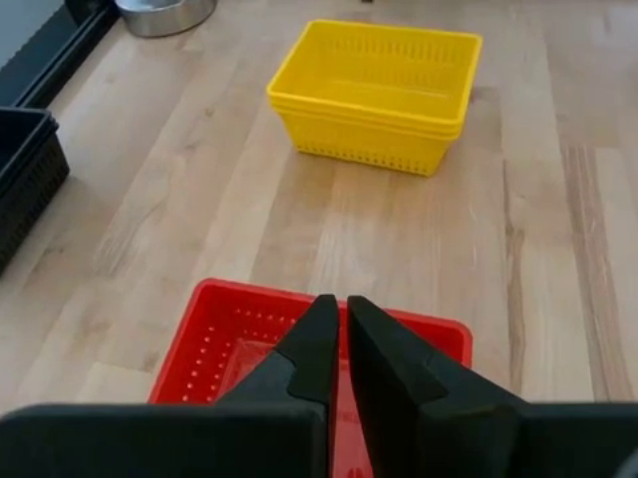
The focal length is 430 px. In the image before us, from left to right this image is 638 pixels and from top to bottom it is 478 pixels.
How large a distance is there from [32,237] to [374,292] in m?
0.303

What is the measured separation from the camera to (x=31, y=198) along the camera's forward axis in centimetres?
36.1

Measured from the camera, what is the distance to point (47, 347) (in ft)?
1.013

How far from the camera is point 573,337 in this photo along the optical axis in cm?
28.5

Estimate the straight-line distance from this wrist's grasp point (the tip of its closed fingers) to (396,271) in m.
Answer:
0.219

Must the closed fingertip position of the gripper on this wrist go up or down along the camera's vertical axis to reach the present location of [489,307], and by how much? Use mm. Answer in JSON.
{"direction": "down", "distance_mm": 27}

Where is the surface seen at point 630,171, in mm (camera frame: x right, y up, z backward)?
(253, 55, -359)

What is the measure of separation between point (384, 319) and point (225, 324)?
7.85 inches

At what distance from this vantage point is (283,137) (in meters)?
0.415

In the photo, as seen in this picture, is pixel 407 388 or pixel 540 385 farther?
pixel 540 385

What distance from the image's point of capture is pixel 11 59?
2156 mm

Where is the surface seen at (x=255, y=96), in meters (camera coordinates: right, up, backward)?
(-0.067, 0.151, -0.455)

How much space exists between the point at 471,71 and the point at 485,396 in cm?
32.7

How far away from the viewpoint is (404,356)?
71 millimetres

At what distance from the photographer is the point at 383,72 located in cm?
40.0

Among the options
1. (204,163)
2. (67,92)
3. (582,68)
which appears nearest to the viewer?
(204,163)

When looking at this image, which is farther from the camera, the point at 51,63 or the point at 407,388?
the point at 51,63

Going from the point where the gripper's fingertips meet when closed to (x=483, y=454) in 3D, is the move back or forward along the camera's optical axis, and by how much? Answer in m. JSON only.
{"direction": "back", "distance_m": 0.069}

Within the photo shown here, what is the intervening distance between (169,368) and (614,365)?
0.269 metres

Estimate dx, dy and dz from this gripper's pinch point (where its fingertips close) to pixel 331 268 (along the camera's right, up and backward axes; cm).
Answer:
(0.4, -0.3, -21.9)

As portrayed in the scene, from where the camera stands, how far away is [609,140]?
380 millimetres

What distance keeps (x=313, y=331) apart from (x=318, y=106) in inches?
10.74

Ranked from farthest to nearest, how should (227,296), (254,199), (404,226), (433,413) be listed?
(254,199)
(404,226)
(227,296)
(433,413)

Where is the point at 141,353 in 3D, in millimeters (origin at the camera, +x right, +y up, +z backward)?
(-127, -82, -301)

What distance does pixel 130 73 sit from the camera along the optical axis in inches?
19.68

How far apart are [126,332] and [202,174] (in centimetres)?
15.8

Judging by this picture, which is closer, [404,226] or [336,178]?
[404,226]
